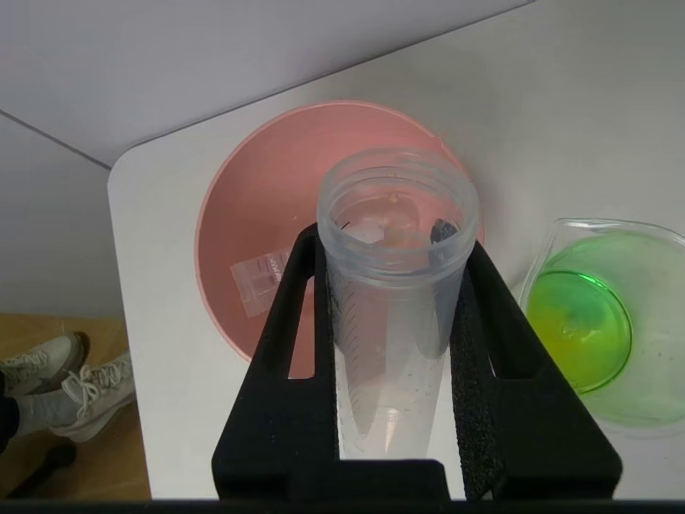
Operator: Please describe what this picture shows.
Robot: A black gripper is positioned above a white table, with a round pink bowl beneath it, a clear vessel of green and yellow appearance to the right, and a person's feet visible at the lower left.
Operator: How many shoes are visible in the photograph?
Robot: Two shoes
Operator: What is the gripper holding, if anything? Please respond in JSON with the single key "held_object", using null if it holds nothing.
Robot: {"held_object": "clear plastic tube"}
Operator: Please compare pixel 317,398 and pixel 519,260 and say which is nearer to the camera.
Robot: Pixel 317,398
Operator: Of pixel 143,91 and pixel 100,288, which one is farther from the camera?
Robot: Pixel 100,288
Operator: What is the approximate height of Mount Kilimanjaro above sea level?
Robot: Mount Kilimanjaro rises approximately 5,895 metres above sea level.
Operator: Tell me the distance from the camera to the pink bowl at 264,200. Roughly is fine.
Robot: 283 mm
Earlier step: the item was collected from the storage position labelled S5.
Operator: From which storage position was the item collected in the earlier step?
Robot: Position S5
